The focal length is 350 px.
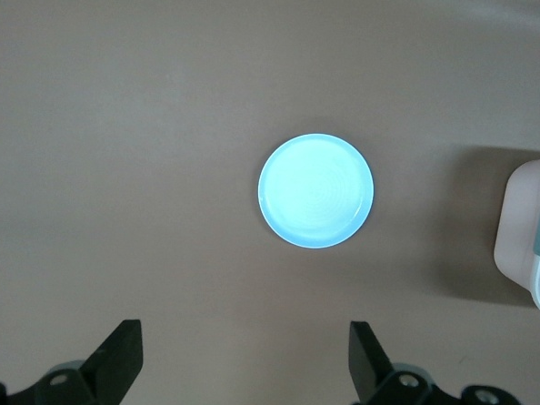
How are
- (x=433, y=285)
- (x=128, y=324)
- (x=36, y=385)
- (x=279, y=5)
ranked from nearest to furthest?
(x=36, y=385), (x=128, y=324), (x=279, y=5), (x=433, y=285)

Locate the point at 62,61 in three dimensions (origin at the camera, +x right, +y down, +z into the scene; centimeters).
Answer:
(-34.8, -23.6, 58.6)

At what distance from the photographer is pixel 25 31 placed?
0.583 m

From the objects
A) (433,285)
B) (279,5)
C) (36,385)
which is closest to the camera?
(36,385)

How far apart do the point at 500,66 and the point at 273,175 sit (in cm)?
39.7

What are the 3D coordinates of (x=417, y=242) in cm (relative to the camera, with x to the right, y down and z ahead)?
(24.9, 6.7, 59.2)

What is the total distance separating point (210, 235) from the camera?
1.988ft

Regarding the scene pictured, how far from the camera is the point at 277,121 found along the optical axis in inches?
22.89

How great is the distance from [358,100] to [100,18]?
0.443 meters

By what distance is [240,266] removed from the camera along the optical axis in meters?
0.610

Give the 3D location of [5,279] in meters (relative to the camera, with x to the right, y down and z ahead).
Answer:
(-0.481, 0.141, 0.631)

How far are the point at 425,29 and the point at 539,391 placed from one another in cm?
64.5

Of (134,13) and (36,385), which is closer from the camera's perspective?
(36,385)

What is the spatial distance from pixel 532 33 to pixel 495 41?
5.4 cm

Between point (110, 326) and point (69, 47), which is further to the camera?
point (110, 326)

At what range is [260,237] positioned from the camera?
1.978 feet

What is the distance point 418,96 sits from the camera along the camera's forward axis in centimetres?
56.7

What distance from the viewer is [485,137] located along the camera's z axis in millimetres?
569

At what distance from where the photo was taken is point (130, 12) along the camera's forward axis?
57.3 centimetres

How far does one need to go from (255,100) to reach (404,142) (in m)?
0.253

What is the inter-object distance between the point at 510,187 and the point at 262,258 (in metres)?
0.411

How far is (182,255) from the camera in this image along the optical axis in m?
0.612

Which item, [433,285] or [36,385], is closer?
[36,385]
